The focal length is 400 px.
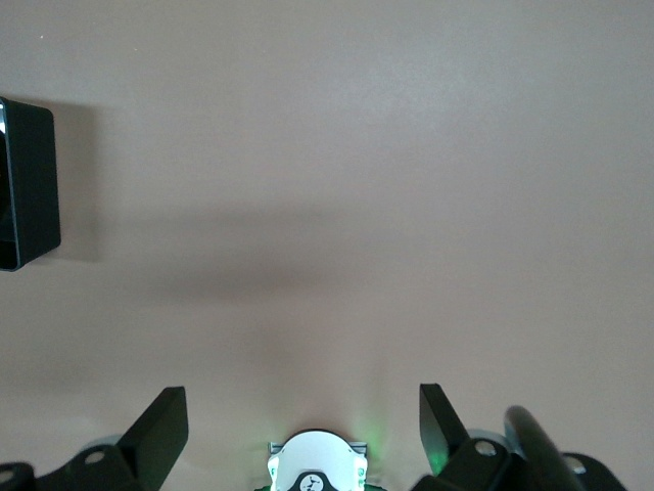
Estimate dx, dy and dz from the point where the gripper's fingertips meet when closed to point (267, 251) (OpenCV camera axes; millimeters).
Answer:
(-91, -53, 483)

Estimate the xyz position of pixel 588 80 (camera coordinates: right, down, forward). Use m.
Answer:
(0.375, -0.242, 0.568)

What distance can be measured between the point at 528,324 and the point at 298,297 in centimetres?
39.3

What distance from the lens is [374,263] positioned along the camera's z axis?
2.125ft

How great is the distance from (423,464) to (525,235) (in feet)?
1.538

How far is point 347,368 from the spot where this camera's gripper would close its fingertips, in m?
0.559

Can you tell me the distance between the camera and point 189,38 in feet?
1.864

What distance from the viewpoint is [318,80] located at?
1.899ft

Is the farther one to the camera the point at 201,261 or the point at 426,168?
the point at 201,261

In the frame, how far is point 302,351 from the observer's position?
2.272 ft

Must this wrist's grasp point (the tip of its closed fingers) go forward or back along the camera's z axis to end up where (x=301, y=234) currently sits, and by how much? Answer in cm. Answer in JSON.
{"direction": "forward", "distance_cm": 47.5}

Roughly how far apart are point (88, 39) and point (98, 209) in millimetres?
251

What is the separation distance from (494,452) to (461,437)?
0.045ft

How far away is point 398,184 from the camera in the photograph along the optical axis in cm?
61.4

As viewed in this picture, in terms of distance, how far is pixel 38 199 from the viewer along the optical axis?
1.896ft

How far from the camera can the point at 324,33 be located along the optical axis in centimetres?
56.2

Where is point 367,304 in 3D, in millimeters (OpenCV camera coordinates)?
(64, 96, 667)

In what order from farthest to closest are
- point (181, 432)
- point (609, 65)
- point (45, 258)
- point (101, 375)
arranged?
point (101, 375)
point (45, 258)
point (609, 65)
point (181, 432)

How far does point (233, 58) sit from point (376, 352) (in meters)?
0.522

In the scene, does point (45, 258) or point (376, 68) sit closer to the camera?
point (376, 68)

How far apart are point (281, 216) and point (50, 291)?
426 millimetres

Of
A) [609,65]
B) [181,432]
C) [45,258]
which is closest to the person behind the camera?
[181,432]

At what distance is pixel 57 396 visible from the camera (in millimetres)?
730

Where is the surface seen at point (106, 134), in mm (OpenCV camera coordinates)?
(-344, -174, 606)

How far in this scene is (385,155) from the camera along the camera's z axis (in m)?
0.604

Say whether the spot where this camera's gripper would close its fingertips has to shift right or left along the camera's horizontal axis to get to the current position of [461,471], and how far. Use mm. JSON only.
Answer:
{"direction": "right", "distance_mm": 43}

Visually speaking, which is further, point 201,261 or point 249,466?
point 249,466
